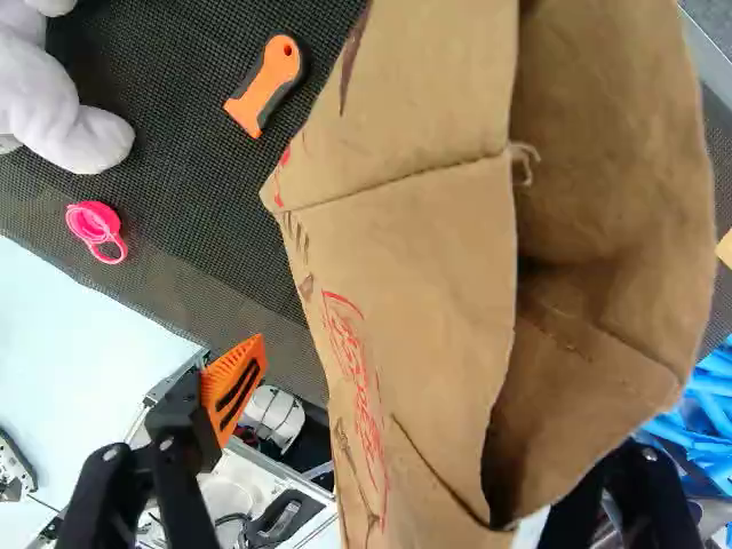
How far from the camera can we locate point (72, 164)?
283 mm

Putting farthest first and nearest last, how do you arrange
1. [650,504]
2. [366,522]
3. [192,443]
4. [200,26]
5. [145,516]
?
[145,516]
[200,26]
[366,522]
[192,443]
[650,504]

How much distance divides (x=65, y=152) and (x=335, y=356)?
356 millimetres

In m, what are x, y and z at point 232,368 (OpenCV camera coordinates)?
(-0.074, 0.043, 0.140)

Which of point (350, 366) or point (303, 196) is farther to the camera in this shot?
point (350, 366)

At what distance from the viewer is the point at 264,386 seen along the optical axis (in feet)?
2.54

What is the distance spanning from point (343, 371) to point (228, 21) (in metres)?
0.40

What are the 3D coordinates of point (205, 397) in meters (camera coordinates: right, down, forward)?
(-0.077, 0.050, 0.122)

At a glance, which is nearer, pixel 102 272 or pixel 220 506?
pixel 102 272

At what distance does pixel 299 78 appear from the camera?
28.7 cm

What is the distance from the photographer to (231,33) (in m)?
0.28

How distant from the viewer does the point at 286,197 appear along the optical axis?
0.13 metres

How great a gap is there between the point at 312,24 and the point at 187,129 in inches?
7.26

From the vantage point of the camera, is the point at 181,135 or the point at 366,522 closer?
the point at 366,522

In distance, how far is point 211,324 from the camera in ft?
1.34

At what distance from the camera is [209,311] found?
0.40 meters

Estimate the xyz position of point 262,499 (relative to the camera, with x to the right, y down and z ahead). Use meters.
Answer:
(-0.271, 0.510, 0.643)

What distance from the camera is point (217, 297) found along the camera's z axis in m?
0.39

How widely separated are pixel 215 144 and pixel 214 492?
2.280 ft

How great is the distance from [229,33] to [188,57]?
5.4 cm

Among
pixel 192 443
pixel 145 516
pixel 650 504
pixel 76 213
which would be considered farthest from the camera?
pixel 145 516

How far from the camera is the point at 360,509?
24.3 centimetres

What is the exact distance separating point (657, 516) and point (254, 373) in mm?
179
